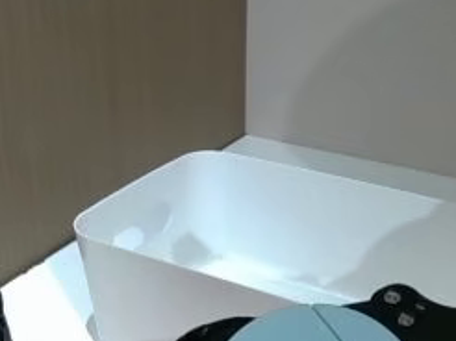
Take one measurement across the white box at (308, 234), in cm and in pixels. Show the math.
Physical size: about 30.4 cm
Edges: (88, 282), (451, 203)
Size in pixels = sqrt((451 - 88)^2 + (282 - 203)^2) = 371 px
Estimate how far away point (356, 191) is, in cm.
64.9
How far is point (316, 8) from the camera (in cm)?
93.7
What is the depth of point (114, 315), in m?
0.56
